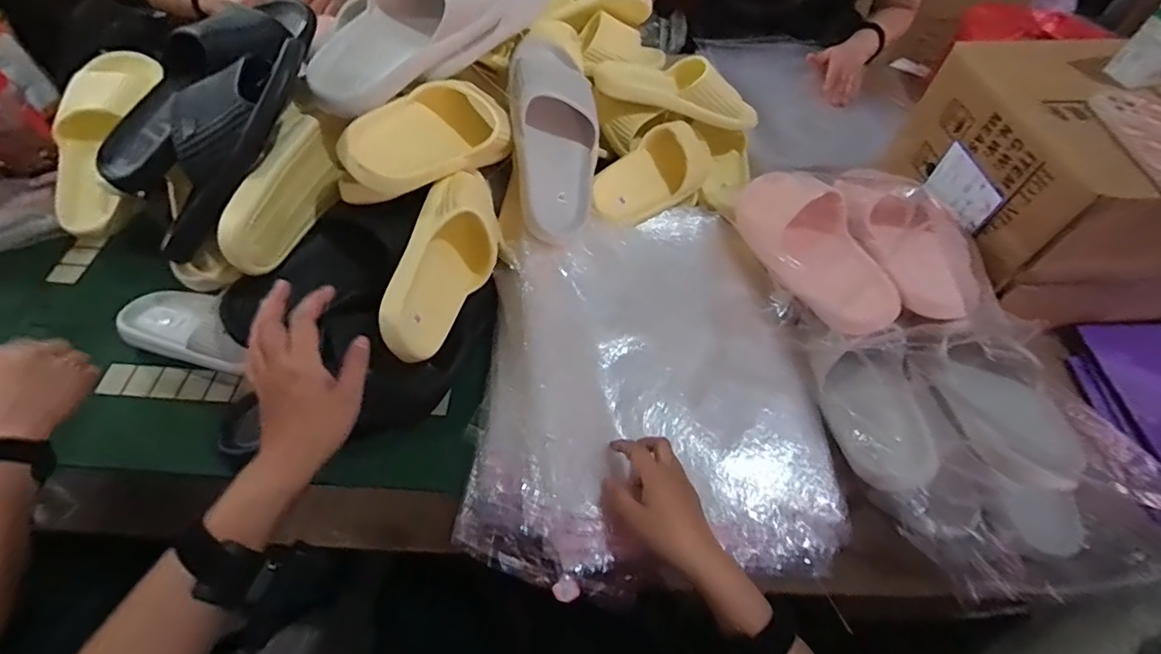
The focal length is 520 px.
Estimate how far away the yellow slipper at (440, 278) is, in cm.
56.9
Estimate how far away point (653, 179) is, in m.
0.68
